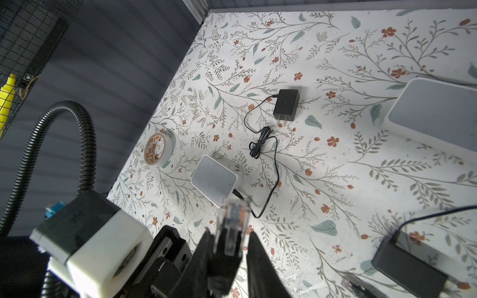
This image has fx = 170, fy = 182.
(1) If the plug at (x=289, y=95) stays put and the tape roll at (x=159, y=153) is nudged sideways toward it, is the tape roll nudged right or left?
Solution: Right
(2) If a lamp at the camera lit two equally pale objects, which would get more light, the tape roll or the plug?
Solution: The plug
(3) One person says the plug is left of the tape roll in the camera view; another says right. Which word did the mistaken person use: left or right?
Solution: Left
(4) If a ripple spread out evenly in all directions from the camera, which object would it pass second, the plug or the tape roll?
Solution: The tape roll
(5) If y increases upward from the bottom of the image, is the y of the tape roll minus the y of the plug positive or negative?
Solution: Negative
